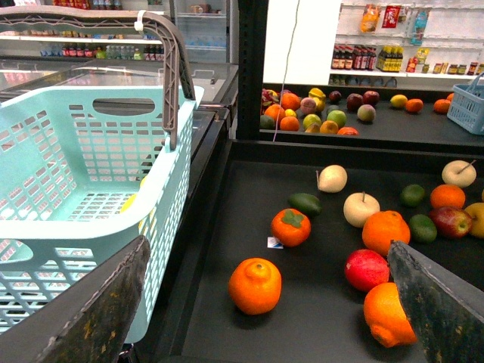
Q1. Compared to 11 cm, is the red apple at (452, 222) wider?
A1. No.

Q2. i need the depth for the teal basket at (74, 160)
No need to be exact.
A2. Looking through the camera, the teal basket at (74, 160) is about 54 cm away.

Q3. Estimate depth: the handle at (17, 18). No need to be exact.
A3. The estimated depth of the handle at (17, 18) from the camera is 29 cm.

